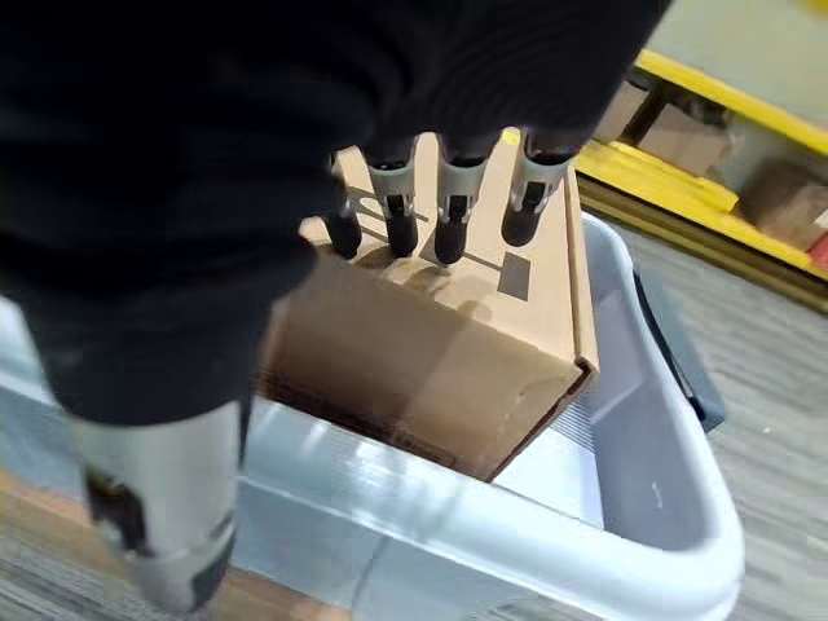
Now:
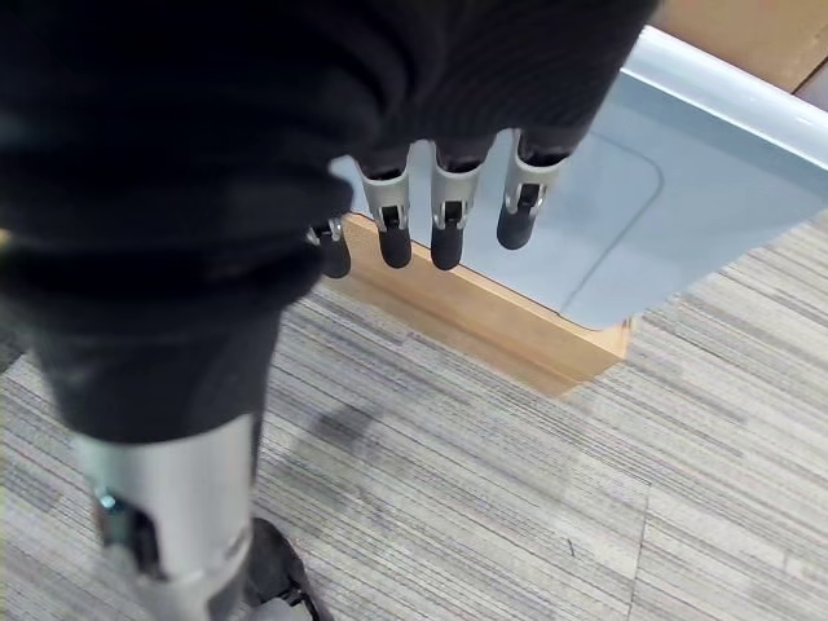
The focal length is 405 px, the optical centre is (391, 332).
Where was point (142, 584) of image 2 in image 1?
on the gripper
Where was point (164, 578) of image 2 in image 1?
on the gripper
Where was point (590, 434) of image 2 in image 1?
out of view
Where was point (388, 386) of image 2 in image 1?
out of view
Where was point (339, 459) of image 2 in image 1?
out of view
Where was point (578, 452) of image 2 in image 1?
out of view
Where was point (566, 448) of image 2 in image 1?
out of view
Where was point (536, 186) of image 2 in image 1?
on the gripper
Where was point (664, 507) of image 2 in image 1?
out of view
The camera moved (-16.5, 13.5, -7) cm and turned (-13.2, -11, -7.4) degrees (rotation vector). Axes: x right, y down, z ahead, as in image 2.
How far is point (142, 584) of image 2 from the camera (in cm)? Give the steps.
In image 1: it moves with the camera, so can't triangulate
Depth by eye ≈ 6.4 cm
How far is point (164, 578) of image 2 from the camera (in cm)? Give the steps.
In image 1: it moves with the camera, so can't triangulate
Depth by eye ≈ 6.5 cm
